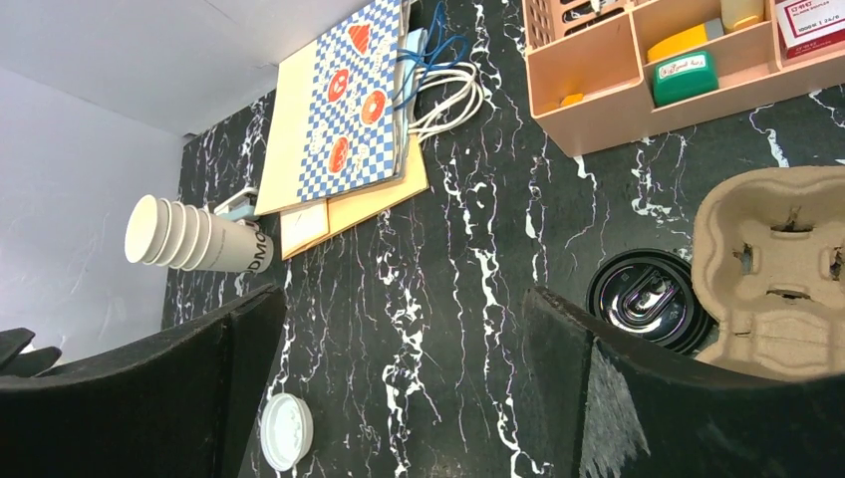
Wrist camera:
- Which way is the black lid from the gripper, left or right?
= right
- Sideways, where's the brown pulp cup carrier near (769, 218) compared to the fingertips? Report lengths in cm.
= 24.6 right
- 20 cm forward along the gripper axis — would that still leave it short of the black lid? Yes or no?
= No.
- After a 28 cm push forward along its pointing axis, is the end effector still shy of the brown pulp cup carrier near (769, 218)? Yes or no?
= No.
